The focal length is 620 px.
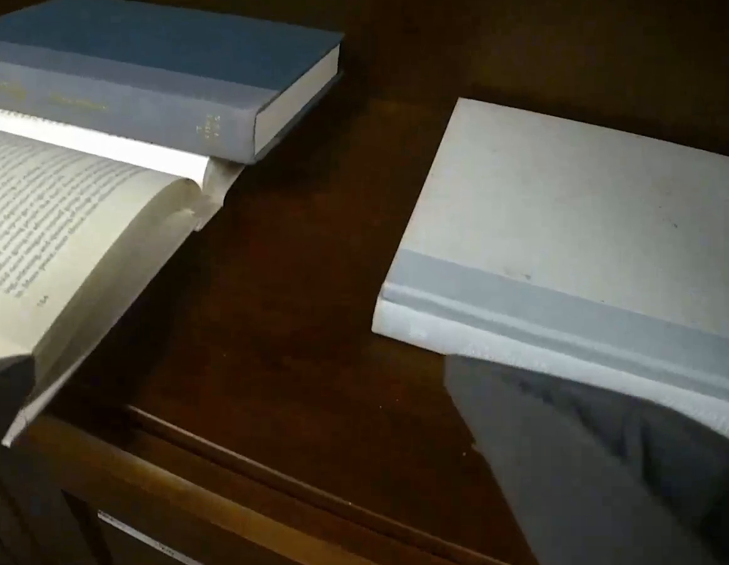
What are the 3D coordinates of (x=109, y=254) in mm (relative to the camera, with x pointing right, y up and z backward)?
(-101, 9, -232)

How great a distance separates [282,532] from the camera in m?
0.225

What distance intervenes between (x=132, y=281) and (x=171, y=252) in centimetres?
3.2

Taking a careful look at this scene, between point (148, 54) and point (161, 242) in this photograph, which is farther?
point (148, 54)

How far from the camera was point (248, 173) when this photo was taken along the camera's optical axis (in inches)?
13.90

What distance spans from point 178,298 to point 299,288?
0.191 ft

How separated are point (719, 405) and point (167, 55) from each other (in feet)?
1.061

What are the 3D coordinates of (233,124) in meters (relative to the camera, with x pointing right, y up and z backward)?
(-0.061, 0.076, -0.286)

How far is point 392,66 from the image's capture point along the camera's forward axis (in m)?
0.411

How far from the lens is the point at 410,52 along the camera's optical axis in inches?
15.78

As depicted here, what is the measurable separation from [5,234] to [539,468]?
227 mm

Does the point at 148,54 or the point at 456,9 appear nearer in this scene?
the point at 148,54

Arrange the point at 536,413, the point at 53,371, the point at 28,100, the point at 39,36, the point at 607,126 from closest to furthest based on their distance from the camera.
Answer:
the point at 536,413 → the point at 53,371 → the point at 28,100 → the point at 39,36 → the point at 607,126

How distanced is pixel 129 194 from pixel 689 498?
238mm

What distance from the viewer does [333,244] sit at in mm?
317

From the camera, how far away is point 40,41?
336 mm

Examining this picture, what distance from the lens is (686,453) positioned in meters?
0.077

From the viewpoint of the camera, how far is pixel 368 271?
305mm

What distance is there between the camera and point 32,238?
23.1 cm

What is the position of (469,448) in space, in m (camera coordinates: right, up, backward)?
(0.040, -0.063, -0.244)

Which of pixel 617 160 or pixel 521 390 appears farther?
pixel 617 160

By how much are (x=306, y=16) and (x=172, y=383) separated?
278 mm

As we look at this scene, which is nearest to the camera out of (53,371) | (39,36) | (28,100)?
(53,371)
